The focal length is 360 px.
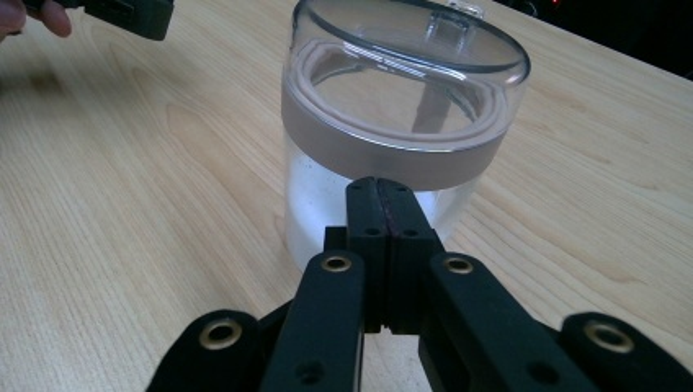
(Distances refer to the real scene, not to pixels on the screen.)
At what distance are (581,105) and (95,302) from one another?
1.242 feet

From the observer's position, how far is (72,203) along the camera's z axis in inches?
7.16

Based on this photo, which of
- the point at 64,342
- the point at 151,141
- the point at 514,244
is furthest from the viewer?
the point at 151,141

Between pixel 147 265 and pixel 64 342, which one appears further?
pixel 147 265

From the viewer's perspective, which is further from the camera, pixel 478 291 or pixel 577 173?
pixel 577 173

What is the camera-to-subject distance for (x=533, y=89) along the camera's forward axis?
32.4 cm

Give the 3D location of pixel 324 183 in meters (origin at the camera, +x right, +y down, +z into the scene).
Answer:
(-0.008, -0.004, 0.131)

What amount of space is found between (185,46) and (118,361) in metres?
0.264

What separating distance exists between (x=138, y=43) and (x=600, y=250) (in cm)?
37.5

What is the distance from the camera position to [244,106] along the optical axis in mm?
256

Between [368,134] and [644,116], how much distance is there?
13.22 inches

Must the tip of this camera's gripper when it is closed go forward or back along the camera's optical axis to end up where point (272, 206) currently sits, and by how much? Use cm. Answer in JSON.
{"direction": "forward", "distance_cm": 8.3}

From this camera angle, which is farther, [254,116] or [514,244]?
[254,116]

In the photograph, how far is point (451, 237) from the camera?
0.195m

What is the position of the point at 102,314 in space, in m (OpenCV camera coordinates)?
(-0.101, 0.049, 0.146)

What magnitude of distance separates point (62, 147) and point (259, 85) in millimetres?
134

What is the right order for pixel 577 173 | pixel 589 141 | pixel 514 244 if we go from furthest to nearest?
1. pixel 589 141
2. pixel 577 173
3. pixel 514 244

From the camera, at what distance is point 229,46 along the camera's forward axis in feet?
1.036

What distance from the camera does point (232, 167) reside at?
21.3cm

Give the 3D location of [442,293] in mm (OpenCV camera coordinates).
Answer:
(18, 18, 66)

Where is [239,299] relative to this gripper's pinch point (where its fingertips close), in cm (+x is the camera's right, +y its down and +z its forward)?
(-5.6, 3.9, 4.5)

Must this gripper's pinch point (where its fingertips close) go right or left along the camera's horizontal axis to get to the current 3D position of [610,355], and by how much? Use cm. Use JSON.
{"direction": "right", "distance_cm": 3.1}

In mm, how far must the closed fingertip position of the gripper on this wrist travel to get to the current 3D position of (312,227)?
46

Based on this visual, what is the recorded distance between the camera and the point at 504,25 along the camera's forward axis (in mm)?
431

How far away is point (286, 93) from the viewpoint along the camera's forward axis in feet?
0.403

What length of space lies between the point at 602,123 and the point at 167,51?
1.219 ft

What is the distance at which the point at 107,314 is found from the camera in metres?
0.146
